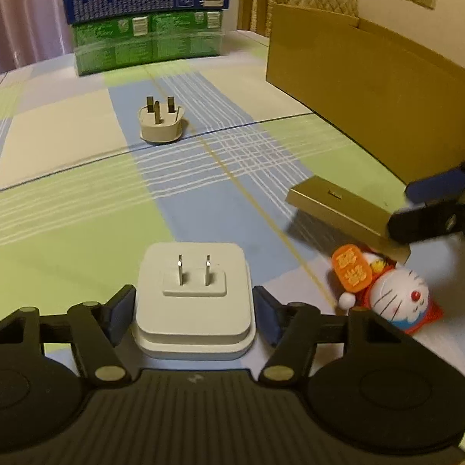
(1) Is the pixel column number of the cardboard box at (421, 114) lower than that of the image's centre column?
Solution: no
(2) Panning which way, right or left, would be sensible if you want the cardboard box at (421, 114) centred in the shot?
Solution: right
